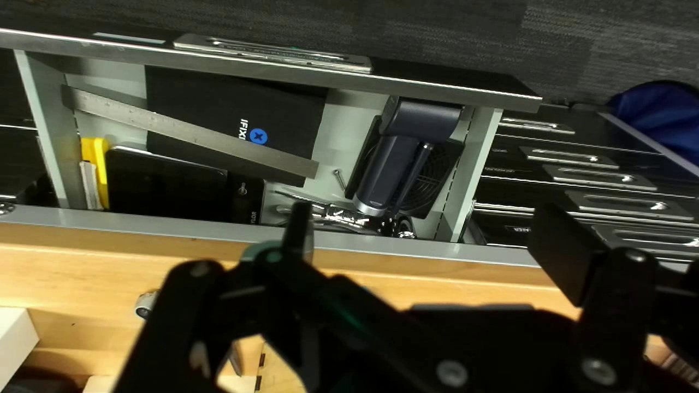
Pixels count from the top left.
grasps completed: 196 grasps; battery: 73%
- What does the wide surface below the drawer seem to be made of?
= Light-coloured wood.
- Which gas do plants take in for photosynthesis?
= Plants take in carbon dioxide for photosynthesis.
- closer to camera: the surface at column 662, row 183 or the surface at column 30, row 342?
= surface at column 30, row 342
- Quick one: depth of the black iFixit case seen at column 218, row 109 (centimetres)? Round it. Leave out the unit.
= 50
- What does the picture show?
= It shows an open drawer of tools and other items above a wooden surface, with a black gripper in the foreground.
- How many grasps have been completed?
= 196 grasps have been completed.
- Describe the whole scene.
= A drawer is pulled open, holding a ruler, a black case, a yellow item and several dark objects. More closed dark drawers with metal handles are on the right, and there is dark carpet at the top. Blurry black gripper parts cover much of the wooden surface at the bottom.
